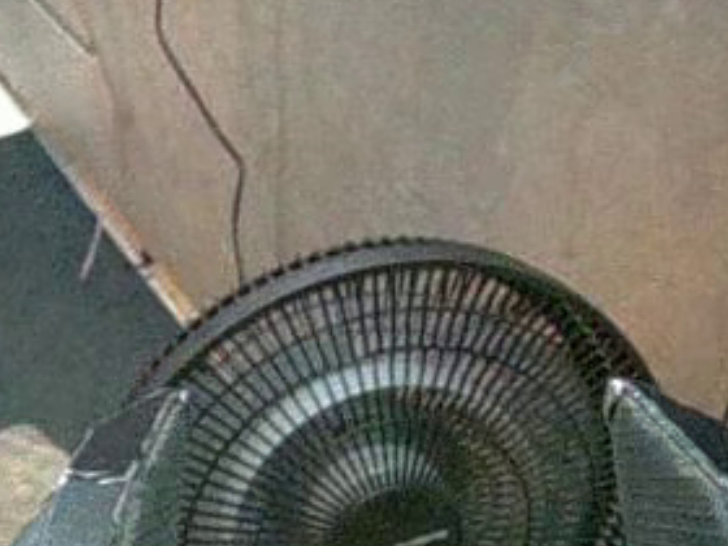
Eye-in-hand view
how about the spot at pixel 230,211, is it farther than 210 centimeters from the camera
No.
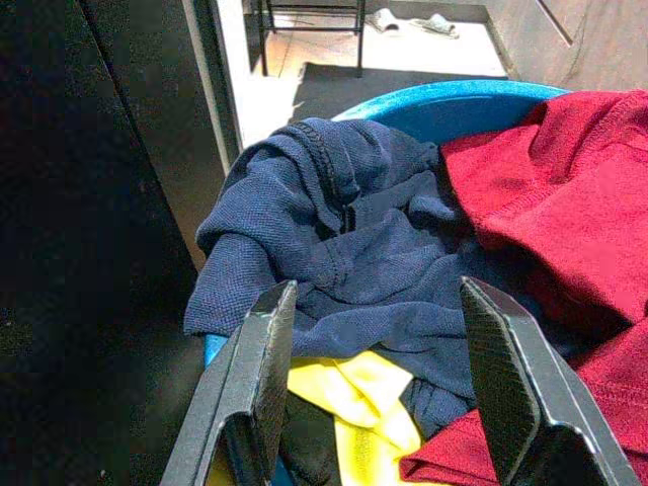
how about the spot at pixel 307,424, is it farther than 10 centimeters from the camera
Yes.
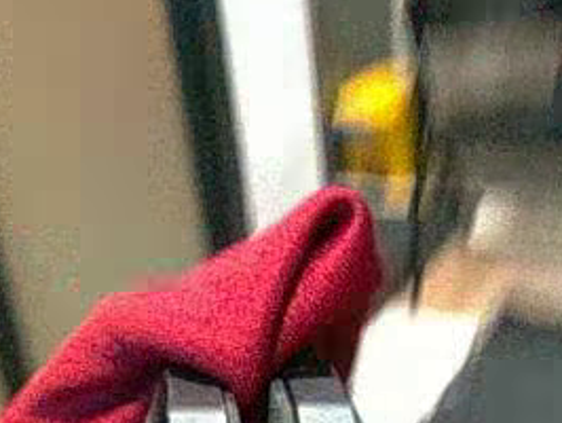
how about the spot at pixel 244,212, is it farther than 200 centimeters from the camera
No.
